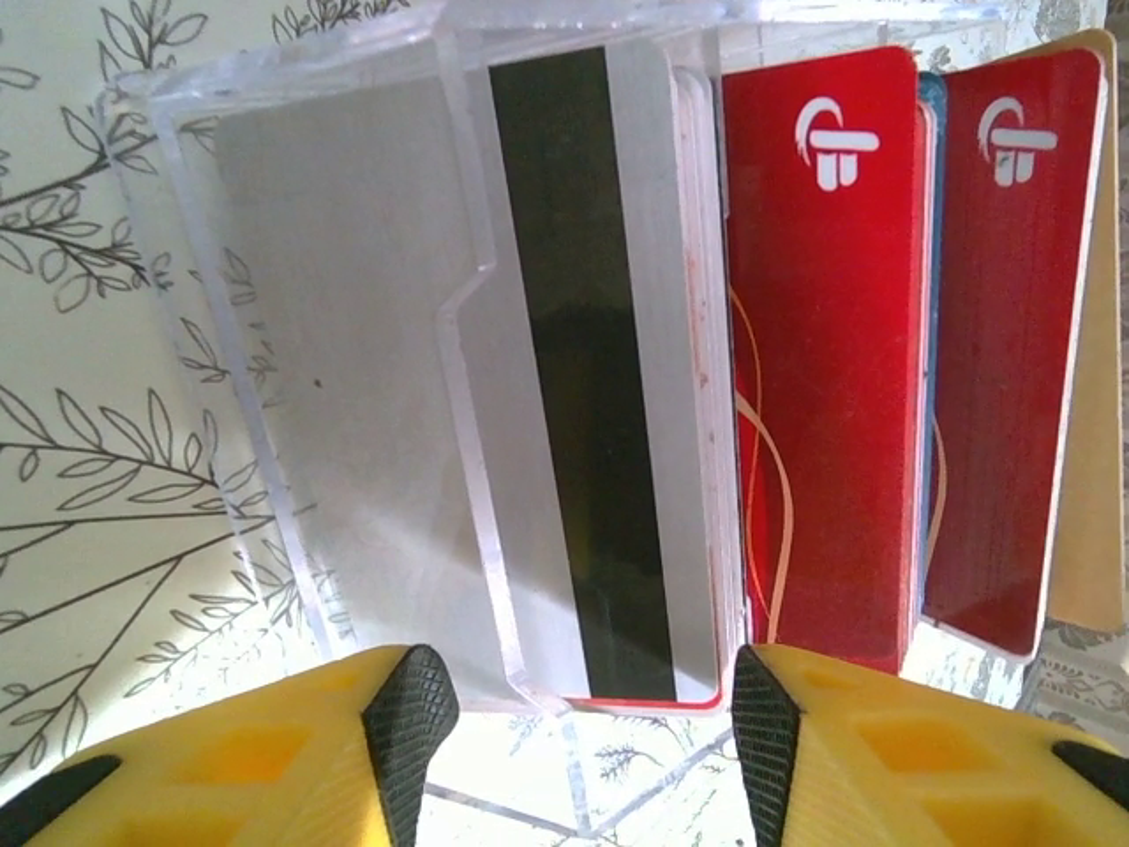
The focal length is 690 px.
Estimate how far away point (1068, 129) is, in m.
0.082
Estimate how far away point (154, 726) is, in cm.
6.8
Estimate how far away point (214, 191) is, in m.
0.090
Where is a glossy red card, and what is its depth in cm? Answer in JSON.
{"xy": [1020, 159], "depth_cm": 8.7}
